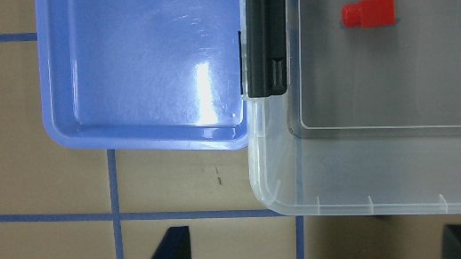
Q: how far in front of the tool tip is the red block near x=370, y=12, along the approach
A rough figure will do.
A: 313 mm or so.
Q: wrist cam says up or down from the tool axis for the red block near x=370, y=12?
A: Head up to aim at the red block near x=370, y=12.
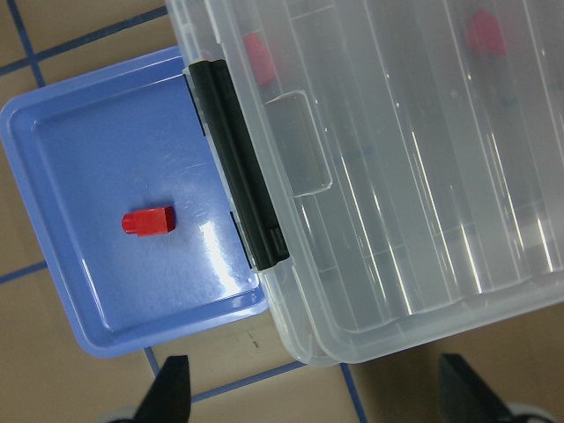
Q: how far in front of the tool tip is the red block near x=145, y=222, along the approach
A rough figure will do.
A: 332 mm or so.
Q: wrist cam says up or down from the tool axis for the red block near x=145, y=222?
A: Head up to aim at the red block near x=145, y=222.
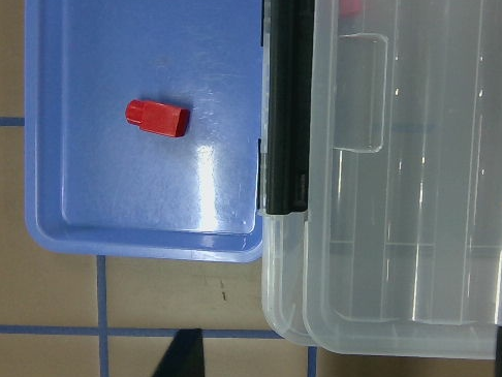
Q: how far in front of the tool tip is the red block near x=158, y=118, along the approach
A rough figure will do.
A: 338 mm or so.
Q: wrist cam says up or down from the tool axis for the red block near x=158, y=118?
A: Head up to aim at the red block near x=158, y=118.
